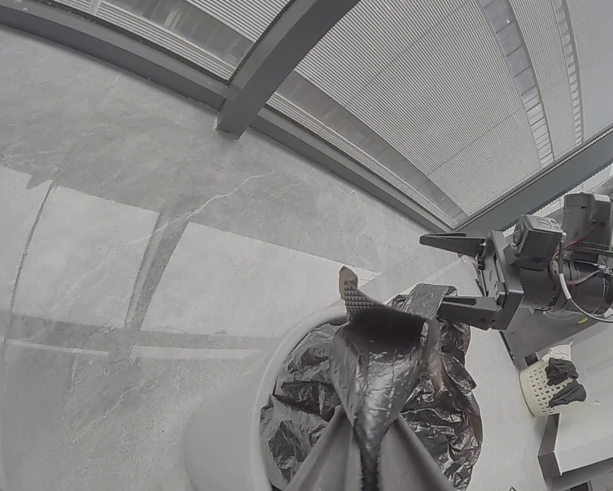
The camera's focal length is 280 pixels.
- What is the distance between the camera and the spot at pixel (444, 18) in mm? Number only.
= 560
- Estimate the depth separation of the spot at pixel (246, 181) relative to the spot at pixel (112, 278). Answer in mm. Number only.
= 287
- How far from the camera would you say the spot at pixel (310, 77) is in mm? Number only.
= 701
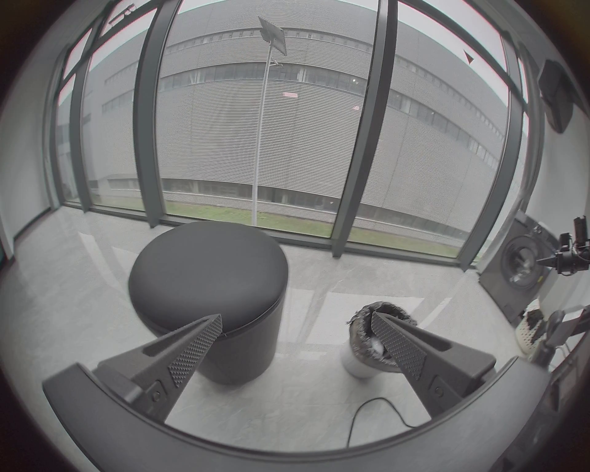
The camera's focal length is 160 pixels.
- What is the distance between the camera and the spot at pixel (217, 304) in mm? Number only.
= 190
- How far from the camera would you say the spot at pixel (346, 254) is in mm? Number only.
= 1132
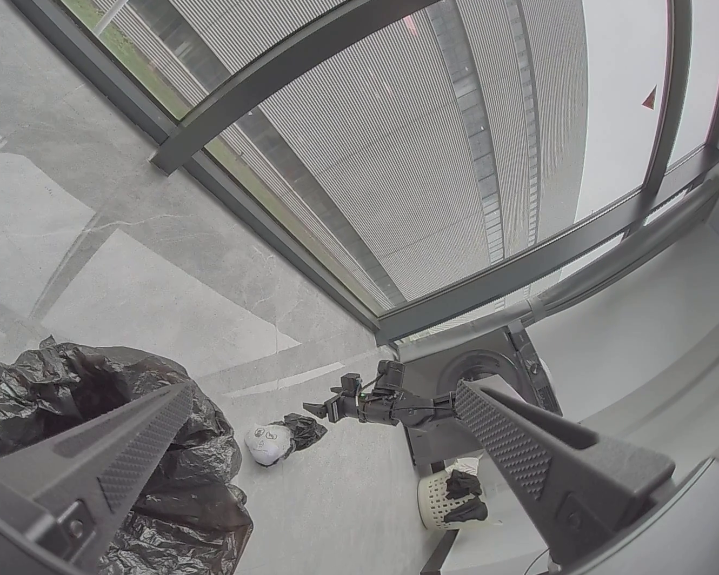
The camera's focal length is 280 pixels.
- What is the distance between the camera and the spot at pixel (411, 490) in mm? Number only.
= 1267
- How far from the camera would you say the spot at pixel (257, 122) is in mm? Number only.
= 638
